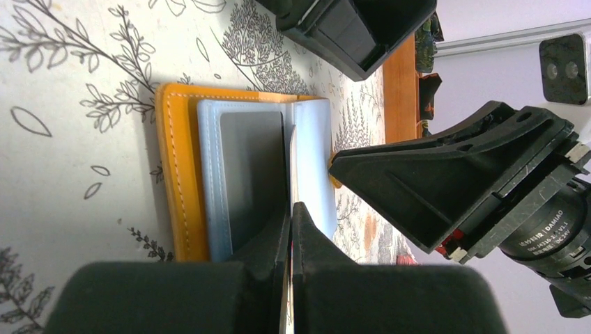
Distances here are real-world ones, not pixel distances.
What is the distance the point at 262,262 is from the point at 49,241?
0.159 ft

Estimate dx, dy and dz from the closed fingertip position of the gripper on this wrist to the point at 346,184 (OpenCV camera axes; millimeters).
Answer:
(35, -9, 49)

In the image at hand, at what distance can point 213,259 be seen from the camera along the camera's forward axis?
4.15 inches

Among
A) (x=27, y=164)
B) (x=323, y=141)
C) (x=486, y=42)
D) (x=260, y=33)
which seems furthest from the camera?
(x=486, y=42)

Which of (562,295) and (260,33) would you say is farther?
(562,295)

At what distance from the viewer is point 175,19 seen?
99 millimetres

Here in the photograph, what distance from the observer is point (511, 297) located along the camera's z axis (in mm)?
634

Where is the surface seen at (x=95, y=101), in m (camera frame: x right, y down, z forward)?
(-0.051, -0.017, 0.076)

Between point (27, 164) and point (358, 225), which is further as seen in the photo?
point (358, 225)

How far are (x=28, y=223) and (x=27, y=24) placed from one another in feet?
0.139

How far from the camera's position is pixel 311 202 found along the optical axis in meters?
0.184

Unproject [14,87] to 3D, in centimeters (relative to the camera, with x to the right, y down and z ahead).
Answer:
(-5.8, -1.7, 6.1)

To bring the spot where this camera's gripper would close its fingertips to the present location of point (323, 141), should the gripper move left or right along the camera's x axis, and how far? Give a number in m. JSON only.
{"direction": "right", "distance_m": 0.020}

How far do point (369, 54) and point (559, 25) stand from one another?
28.56 inches

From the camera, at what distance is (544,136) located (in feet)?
0.505

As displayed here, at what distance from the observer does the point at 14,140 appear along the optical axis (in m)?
0.061

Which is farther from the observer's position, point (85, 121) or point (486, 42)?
point (486, 42)

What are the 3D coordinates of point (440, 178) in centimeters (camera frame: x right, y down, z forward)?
(8.7, 0.5, 18.1)

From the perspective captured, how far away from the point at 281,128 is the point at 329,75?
11.0cm

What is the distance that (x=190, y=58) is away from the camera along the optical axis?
10.5cm

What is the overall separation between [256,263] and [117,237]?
0.129ft

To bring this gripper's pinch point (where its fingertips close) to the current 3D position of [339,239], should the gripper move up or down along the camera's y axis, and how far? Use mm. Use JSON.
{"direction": "down", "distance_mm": 43}

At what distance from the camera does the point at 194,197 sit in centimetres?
9.9

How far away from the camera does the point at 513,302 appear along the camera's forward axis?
632 mm

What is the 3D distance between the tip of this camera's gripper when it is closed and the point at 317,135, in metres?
0.060

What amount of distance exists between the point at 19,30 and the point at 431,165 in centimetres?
18.6

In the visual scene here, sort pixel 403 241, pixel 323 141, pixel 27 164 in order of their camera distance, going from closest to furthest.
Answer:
pixel 27 164
pixel 323 141
pixel 403 241
